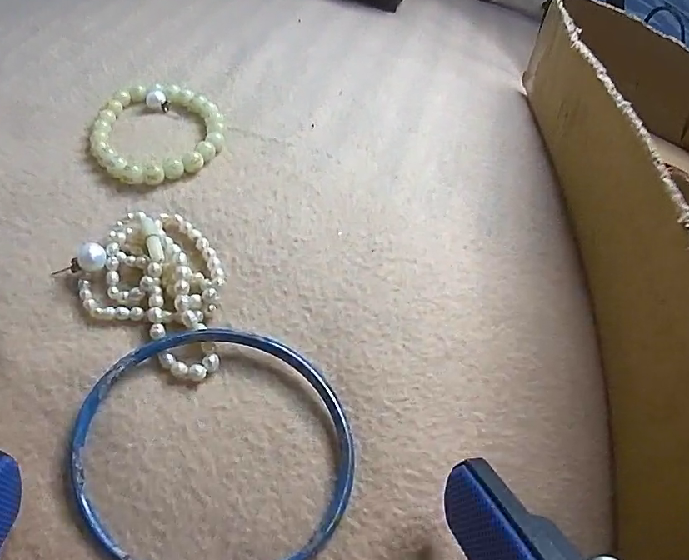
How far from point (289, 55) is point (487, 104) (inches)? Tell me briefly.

4.0 inches or so.

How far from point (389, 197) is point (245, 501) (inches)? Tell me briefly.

4.6 inches or so.

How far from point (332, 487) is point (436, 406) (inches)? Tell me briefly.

1.5 inches or so.

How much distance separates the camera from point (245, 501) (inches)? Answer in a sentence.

That's 4.5 inches.

